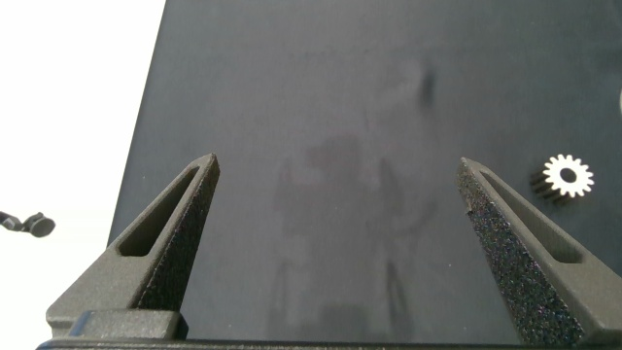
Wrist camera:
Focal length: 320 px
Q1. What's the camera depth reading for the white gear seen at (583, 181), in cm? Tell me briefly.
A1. The white gear seen at (583, 181) sits about 28.9cm away.

